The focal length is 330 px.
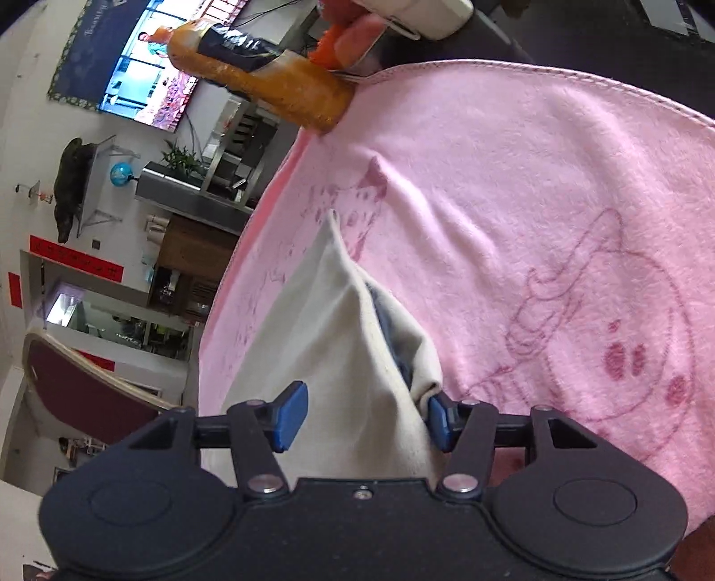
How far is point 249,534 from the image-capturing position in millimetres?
42

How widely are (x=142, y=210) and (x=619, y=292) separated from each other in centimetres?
274.4

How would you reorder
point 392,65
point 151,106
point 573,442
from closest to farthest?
1. point 573,442
2. point 392,65
3. point 151,106

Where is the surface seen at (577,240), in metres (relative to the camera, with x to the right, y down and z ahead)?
(0.095, -0.031, 0.124)

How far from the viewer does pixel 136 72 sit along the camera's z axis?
1.35 meters

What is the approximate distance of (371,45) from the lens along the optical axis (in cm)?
29.2

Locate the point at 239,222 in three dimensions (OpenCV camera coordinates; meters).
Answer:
(-0.902, -0.630, 2.241)

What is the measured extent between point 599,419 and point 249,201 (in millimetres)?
2458

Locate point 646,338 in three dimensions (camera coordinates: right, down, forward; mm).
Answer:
(105, 11, 90)

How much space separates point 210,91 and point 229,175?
64.3cm

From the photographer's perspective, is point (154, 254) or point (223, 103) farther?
point (154, 254)

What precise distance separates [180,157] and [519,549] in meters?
2.50

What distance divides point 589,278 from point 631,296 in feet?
0.07

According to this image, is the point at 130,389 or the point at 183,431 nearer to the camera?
the point at 183,431

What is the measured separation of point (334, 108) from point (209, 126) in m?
2.05

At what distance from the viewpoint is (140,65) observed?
1.33 metres

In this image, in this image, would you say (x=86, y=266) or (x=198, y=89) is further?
(x=86, y=266)

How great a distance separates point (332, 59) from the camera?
347 mm

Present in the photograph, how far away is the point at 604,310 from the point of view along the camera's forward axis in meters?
0.11

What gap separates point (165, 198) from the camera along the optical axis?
76.03 inches

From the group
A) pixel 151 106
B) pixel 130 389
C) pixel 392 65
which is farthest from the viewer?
pixel 151 106

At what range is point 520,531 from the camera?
41mm

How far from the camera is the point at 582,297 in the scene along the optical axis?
0.386 feet
